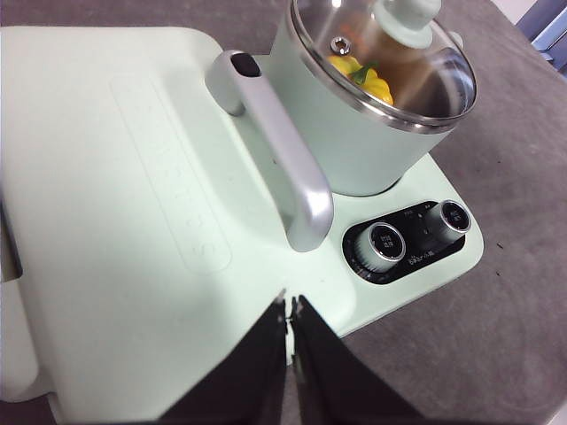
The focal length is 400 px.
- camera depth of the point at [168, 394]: 182 millimeters
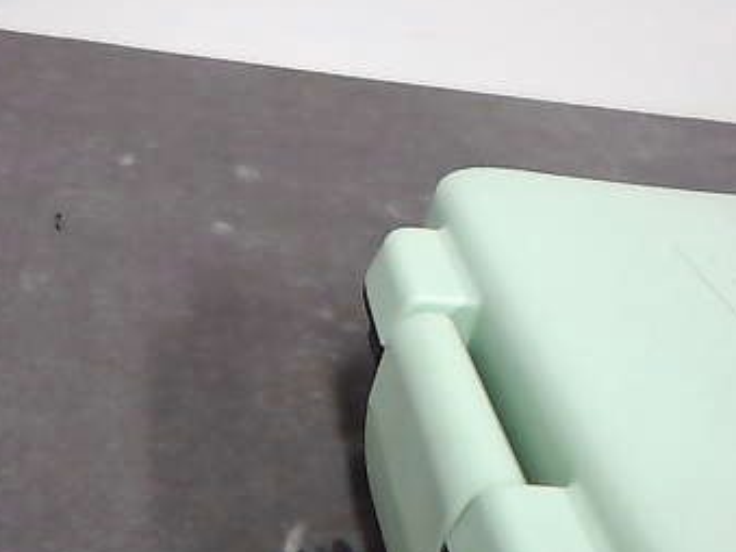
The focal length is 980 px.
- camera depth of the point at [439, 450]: 233 millimeters
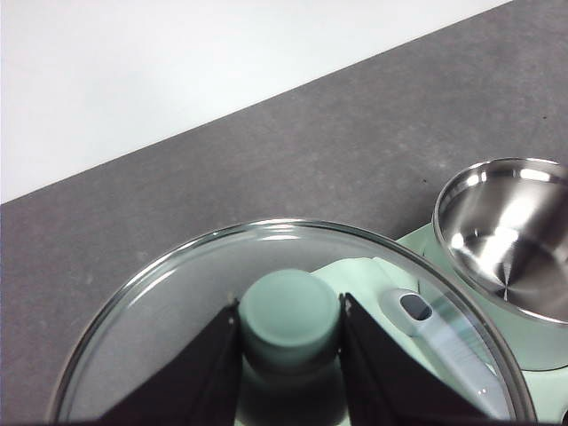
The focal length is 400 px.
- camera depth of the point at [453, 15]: 763 millimeters
